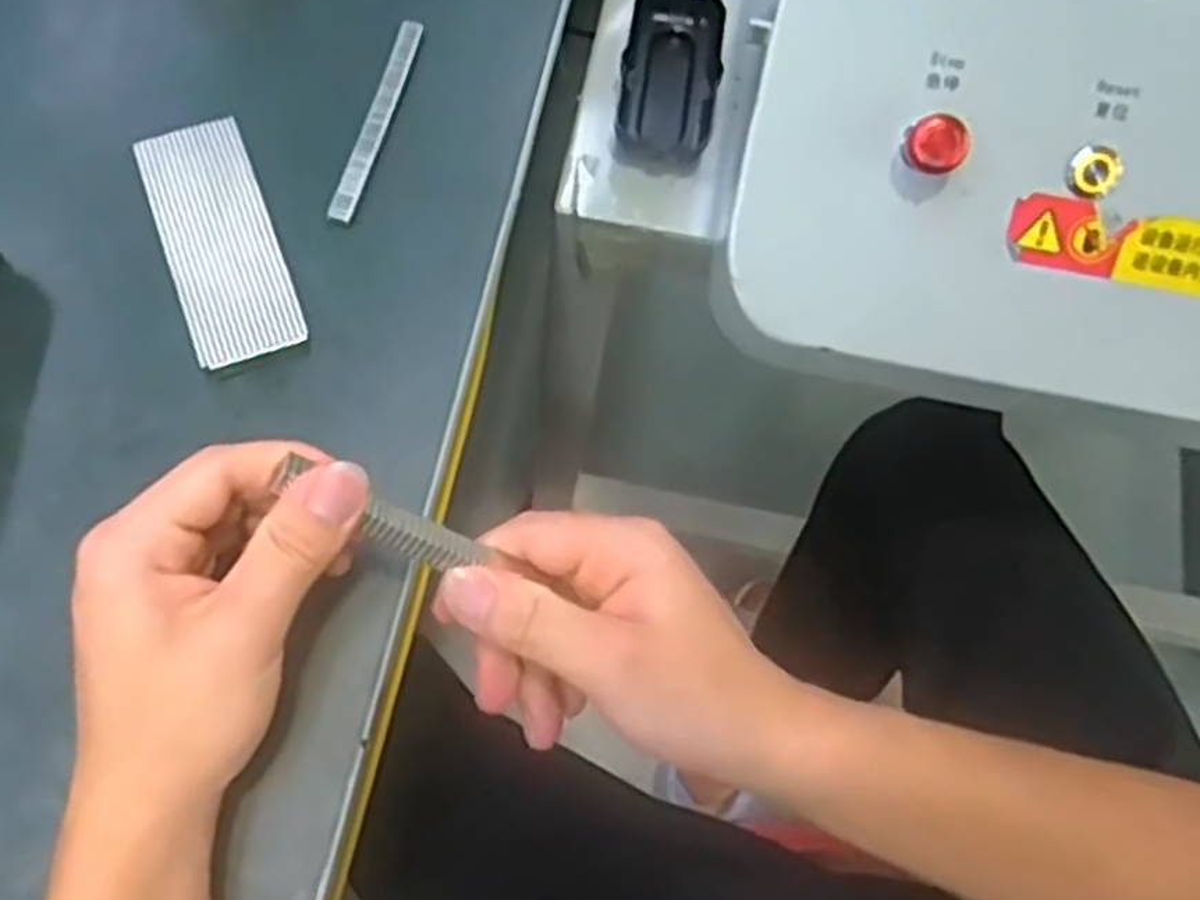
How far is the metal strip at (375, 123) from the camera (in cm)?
43.5
